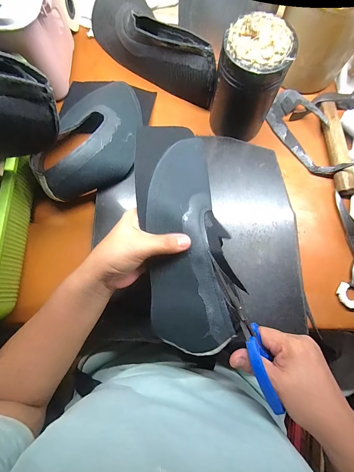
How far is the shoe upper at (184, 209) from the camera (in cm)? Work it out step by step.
Opposite edges: (174, 144), (211, 355)
Real size ~ 25.8 cm
Size in pixels = sqrt((211 - 174)**2 + (355 - 144)**2) = 214 px
Focal length ~ 250 px
Distance from the camera = focal length * real size / size in pixels = 250 * 25.8 / 214 = 30.1 cm
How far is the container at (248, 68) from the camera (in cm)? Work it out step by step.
Opposite edges: (266, 13), (239, 140)
Real size ~ 19.2 cm
Size in pixels = sqrt((266 - 239)**2 + (140 - 13)**2) = 130 px
Distance from the camera = focal length * real size / size in pixels = 250 * 19.2 / 130 = 36.9 cm
